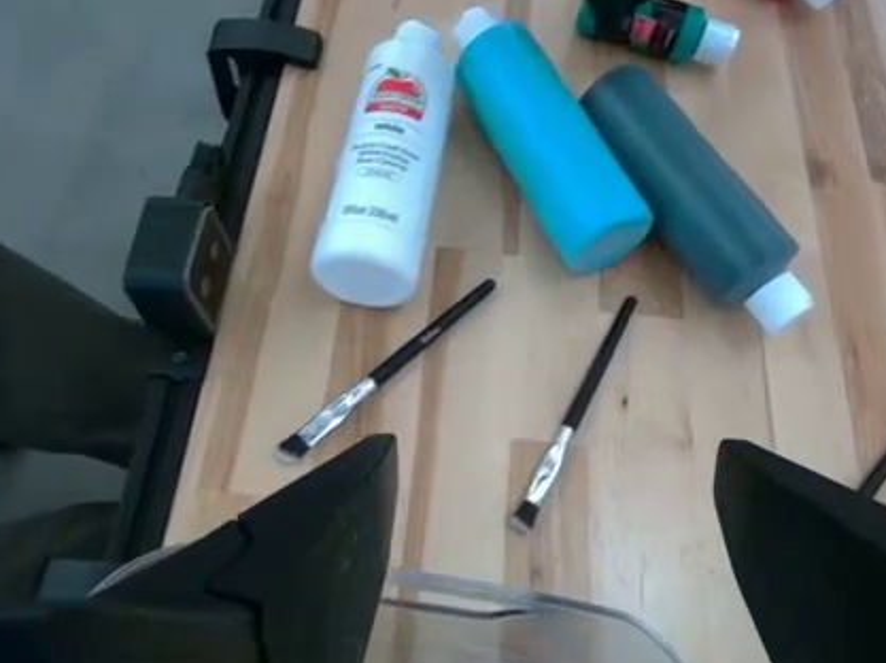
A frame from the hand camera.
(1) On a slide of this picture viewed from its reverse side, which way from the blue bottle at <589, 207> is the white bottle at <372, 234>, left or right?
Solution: Right.
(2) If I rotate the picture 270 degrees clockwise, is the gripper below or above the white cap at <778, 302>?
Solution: Below.
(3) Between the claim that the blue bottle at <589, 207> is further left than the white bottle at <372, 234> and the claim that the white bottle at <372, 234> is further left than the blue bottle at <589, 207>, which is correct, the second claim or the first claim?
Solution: The second claim.
